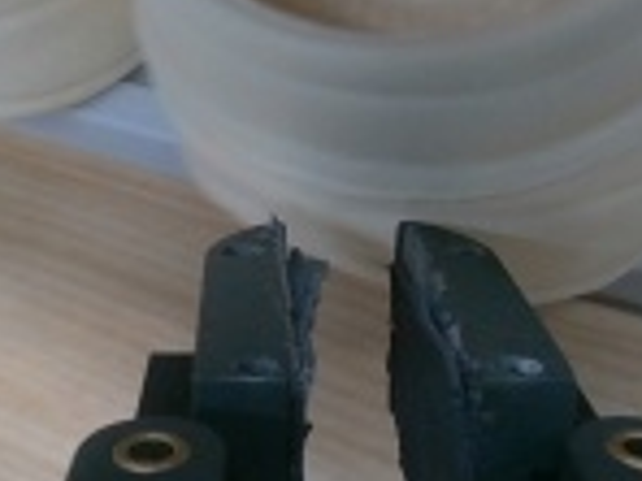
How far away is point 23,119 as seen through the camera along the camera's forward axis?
0.564 ft

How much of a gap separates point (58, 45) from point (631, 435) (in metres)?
0.107

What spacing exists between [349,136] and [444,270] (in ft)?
0.068

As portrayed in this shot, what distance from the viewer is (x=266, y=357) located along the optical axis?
0.079m

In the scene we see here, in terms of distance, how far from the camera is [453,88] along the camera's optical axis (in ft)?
0.316

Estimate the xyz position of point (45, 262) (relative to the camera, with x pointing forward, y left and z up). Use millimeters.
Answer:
(164, 49, -4)

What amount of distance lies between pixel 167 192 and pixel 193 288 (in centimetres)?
2.0

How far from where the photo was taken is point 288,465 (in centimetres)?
7.7

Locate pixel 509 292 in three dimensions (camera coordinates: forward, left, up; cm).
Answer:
(8.8, -1.7, -0.5)

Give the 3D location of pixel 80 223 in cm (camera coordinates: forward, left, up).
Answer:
(16.7, 4.3, 0.3)

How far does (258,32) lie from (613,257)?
0.165 ft

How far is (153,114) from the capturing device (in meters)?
0.160

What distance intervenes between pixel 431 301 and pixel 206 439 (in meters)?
0.027

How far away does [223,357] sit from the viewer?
79mm

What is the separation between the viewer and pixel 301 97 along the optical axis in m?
0.102

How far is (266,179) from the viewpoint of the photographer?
95mm

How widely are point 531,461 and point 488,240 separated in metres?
0.026

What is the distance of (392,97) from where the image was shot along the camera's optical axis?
3.87 inches
